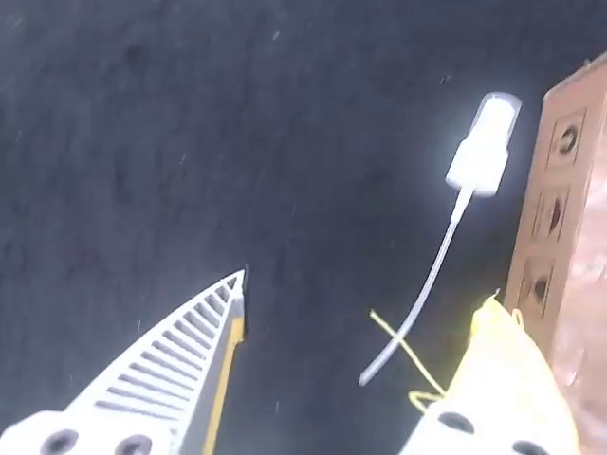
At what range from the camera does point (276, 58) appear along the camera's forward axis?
213 millimetres

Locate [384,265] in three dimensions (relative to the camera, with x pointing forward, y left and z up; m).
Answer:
(0.211, -0.045, -0.022)

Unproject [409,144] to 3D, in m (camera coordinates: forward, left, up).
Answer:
(0.210, -0.057, 0.038)

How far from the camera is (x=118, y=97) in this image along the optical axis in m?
0.216

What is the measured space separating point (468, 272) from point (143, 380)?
0.168 meters

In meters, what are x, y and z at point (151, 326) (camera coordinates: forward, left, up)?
(0.215, 0.070, -0.052)

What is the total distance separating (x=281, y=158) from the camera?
8.38 inches

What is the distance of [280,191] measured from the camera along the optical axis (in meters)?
0.213

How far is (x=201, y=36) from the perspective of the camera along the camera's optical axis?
21.5 cm

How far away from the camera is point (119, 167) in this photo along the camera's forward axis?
8.51 inches

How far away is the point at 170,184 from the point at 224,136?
3.6cm

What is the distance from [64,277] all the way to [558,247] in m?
0.220

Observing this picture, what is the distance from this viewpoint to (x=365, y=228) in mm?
211

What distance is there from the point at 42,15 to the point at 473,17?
0.215m

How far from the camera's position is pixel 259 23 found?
0.214m

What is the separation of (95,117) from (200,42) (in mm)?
65

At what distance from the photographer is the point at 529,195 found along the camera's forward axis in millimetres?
199

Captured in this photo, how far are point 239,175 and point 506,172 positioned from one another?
0.424 ft
